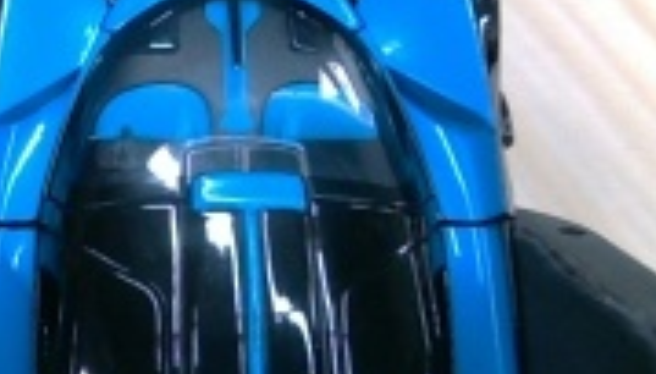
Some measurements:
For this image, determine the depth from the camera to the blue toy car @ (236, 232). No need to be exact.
8 centimeters, roughly.
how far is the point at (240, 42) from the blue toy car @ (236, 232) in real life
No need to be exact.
2 centimeters or so.
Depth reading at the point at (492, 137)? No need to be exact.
Close to 9 centimeters.
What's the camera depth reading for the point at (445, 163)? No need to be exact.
About 9 centimeters.
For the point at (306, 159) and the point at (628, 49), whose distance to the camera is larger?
The point at (628, 49) is more distant.
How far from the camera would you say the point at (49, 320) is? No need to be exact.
Its depth is about 8 centimeters.
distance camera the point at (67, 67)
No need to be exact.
That's 8 centimeters.
